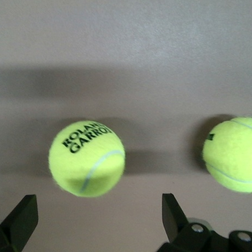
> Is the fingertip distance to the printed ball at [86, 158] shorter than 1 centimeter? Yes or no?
no
